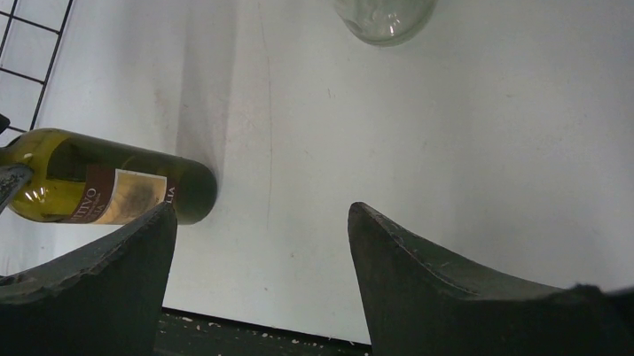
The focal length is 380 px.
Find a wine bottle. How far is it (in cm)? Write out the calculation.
Location: (100, 180)
Edges: (48, 222), (51, 130)
Apparent size = sqrt((51 - 48)^2 + (222 - 130)^2) = 92 px
True size ≈ 6.9 cm
Distance = focal length * true size / apparent size = 380 * 6.9 / 92 = 28.5 cm
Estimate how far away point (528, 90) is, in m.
0.296
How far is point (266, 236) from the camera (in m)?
0.393
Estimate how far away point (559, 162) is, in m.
0.280
